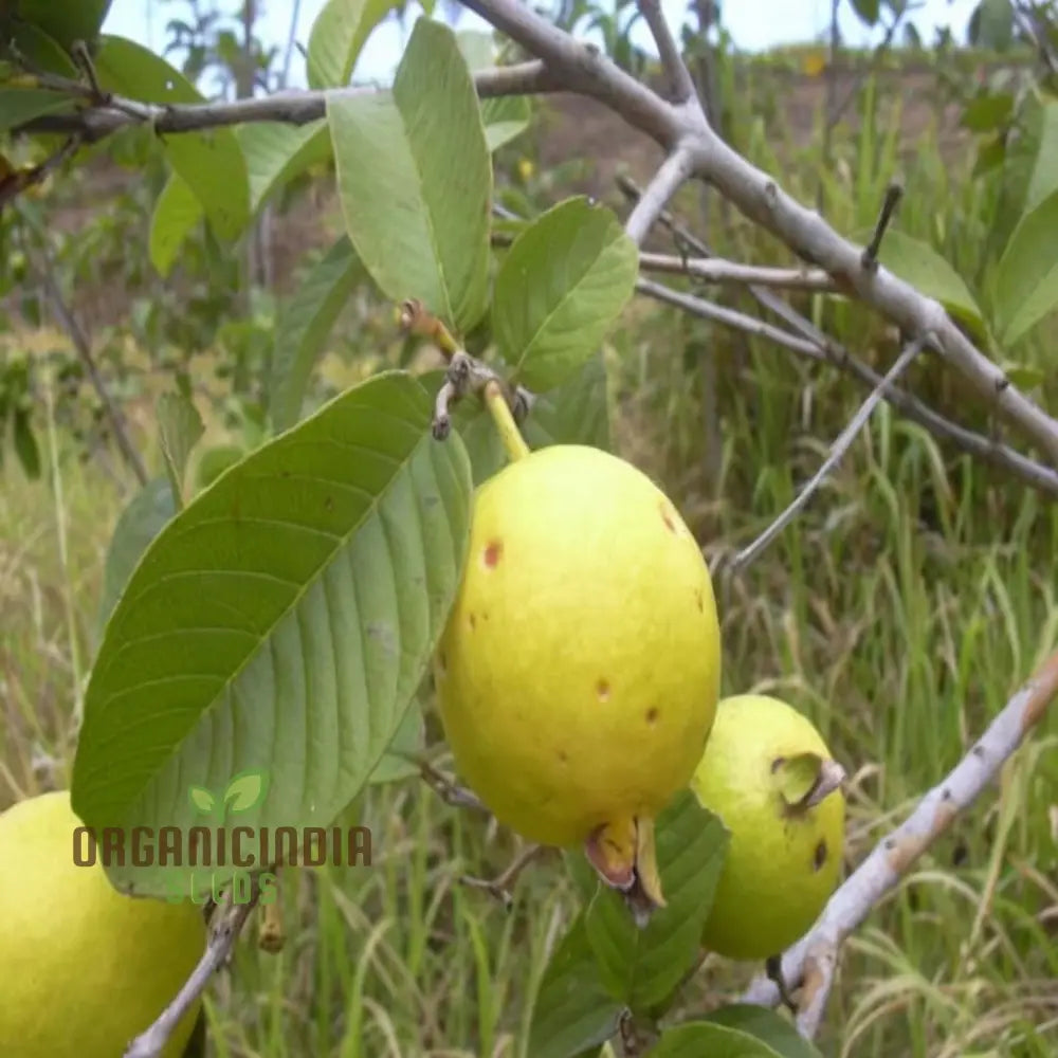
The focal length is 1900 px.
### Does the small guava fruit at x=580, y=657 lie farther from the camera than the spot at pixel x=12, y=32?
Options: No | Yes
No

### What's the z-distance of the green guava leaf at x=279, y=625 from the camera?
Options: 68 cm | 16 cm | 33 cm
33 cm

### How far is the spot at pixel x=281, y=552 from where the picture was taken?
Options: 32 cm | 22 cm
32 cm

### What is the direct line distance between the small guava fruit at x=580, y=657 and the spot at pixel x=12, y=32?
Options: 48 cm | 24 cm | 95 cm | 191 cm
24 cm

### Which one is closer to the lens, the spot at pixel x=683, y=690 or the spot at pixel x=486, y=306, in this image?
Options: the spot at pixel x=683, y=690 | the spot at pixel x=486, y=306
the spot at pixel x=683, y=690

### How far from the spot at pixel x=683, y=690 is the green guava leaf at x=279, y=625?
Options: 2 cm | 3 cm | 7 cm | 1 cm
7 cm

